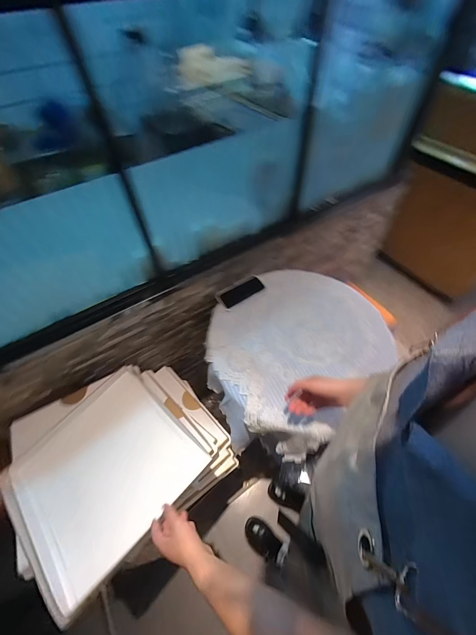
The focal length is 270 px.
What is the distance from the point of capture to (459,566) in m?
0.133

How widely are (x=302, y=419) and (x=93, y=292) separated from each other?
24.97 inches

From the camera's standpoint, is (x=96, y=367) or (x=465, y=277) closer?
(x=96, y=367)

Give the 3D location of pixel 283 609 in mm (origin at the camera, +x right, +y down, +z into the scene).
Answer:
(53, 339, 313)

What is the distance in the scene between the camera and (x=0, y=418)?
74.0 cm

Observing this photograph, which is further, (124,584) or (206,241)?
(124,584)

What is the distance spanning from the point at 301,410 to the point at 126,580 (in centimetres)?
106.7

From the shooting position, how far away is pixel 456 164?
1.494 m

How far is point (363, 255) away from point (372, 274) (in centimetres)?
21.9

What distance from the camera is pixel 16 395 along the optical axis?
720 millimetres

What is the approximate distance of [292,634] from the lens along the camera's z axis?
27.3 centimetres

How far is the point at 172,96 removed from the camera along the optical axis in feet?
6.538

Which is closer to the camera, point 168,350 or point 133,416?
point 133,416

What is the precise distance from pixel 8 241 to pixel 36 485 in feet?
1.840

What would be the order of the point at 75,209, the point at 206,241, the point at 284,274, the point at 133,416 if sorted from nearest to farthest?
the point at 75,209 < the point at 133,416 < the point at 206,241 < the point at 284,274

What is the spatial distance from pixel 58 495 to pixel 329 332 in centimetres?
81.9

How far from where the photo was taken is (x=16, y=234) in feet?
1.744

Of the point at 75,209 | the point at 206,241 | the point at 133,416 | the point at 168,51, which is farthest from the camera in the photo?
the point at 168,51

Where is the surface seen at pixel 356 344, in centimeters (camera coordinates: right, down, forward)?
(35.1, 8.1, 79.9)

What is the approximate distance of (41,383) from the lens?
2.420 ft

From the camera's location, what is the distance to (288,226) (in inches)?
36.37

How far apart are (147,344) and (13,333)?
13.66 inches

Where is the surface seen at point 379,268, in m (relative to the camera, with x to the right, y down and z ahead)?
(0.860, -0.297, 1.636)
